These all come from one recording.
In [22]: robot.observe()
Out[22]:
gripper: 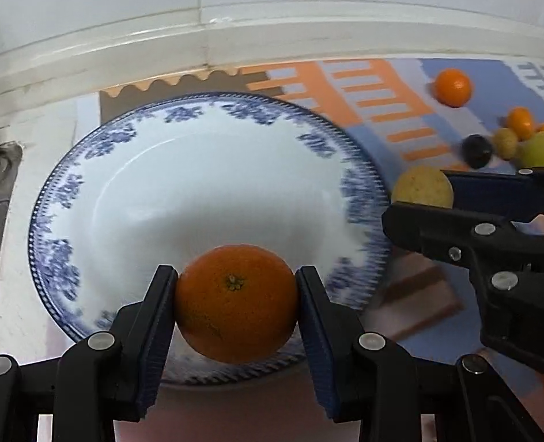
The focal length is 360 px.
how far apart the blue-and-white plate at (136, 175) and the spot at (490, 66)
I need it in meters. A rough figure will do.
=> about 0.47 m
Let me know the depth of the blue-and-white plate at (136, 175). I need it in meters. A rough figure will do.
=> about 0.22 m
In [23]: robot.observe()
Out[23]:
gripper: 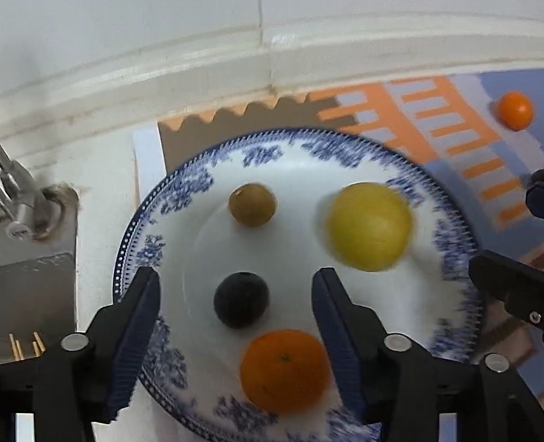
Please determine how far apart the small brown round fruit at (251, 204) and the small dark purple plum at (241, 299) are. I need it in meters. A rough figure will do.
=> about 0.06 m
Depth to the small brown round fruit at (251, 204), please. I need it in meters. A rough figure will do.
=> about 0.21 m
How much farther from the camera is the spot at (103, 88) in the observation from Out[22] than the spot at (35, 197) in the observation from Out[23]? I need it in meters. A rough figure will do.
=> 0.07 m
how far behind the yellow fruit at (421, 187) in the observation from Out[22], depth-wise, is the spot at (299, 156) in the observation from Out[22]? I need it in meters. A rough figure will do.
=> about 0.10 m
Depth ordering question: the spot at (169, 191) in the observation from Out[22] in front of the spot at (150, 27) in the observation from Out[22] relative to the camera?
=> yes
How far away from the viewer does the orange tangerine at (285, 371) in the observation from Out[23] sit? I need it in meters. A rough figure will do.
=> about 0.14 m
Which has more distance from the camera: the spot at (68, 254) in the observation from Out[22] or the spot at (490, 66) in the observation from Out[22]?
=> the spot at (490, 66) in the observation from Out[22]
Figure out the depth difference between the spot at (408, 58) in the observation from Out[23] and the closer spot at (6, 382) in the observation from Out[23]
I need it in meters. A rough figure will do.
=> about 0.27 m
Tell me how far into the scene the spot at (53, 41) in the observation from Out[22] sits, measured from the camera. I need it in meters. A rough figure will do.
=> about 0.25 m
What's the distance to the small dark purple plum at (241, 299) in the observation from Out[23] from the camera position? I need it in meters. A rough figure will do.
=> about 0.17 m
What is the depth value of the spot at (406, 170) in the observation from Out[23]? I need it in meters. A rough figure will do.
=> about 0.24 m
